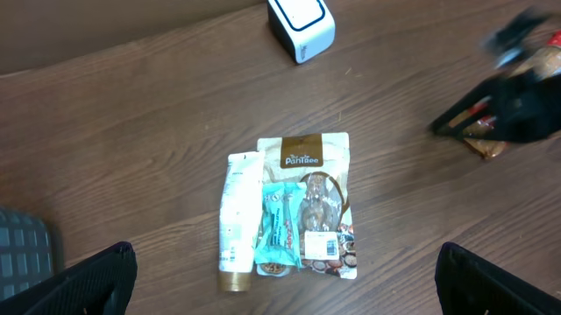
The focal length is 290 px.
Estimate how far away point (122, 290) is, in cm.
8.7
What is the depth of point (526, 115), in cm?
29.3
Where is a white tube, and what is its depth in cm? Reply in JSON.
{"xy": [240, 205], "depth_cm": 44.6}
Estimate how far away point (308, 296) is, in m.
0.437
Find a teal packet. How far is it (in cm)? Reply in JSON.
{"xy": [277, 250], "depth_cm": 41.6}
